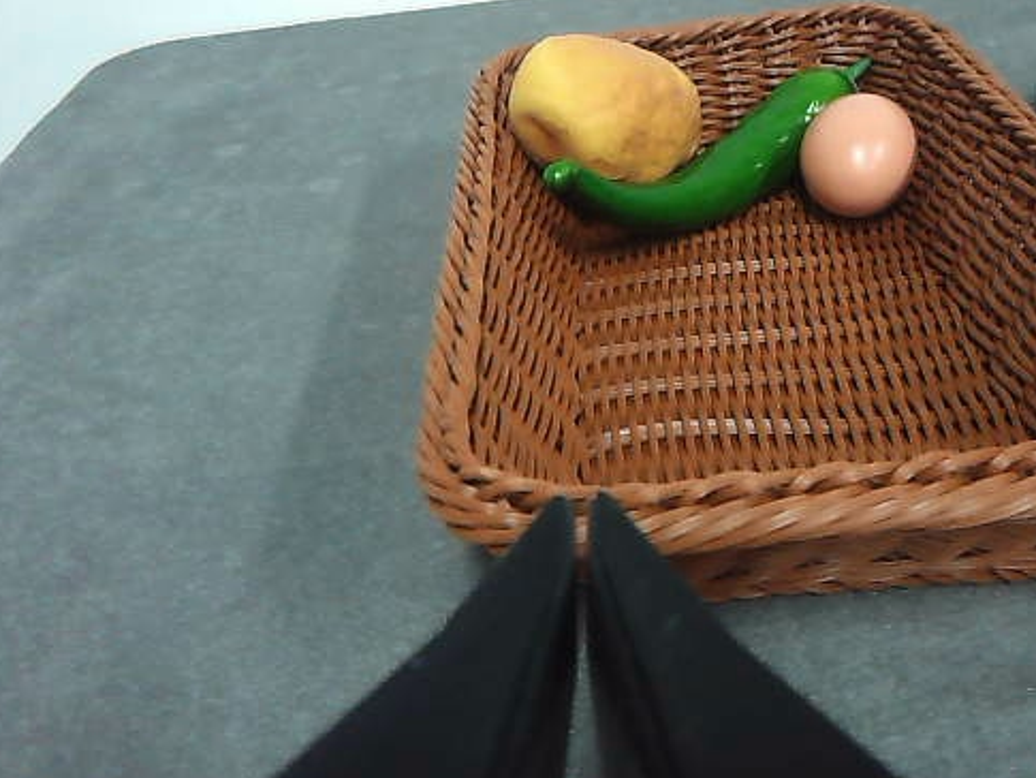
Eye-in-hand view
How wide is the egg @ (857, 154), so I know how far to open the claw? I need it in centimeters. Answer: 4.6 centimeters
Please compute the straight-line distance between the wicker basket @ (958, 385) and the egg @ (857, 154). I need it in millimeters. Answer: 100 millimeters
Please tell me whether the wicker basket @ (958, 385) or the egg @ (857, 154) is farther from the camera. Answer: the egg
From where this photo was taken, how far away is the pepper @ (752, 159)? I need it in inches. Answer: 15.0 inches
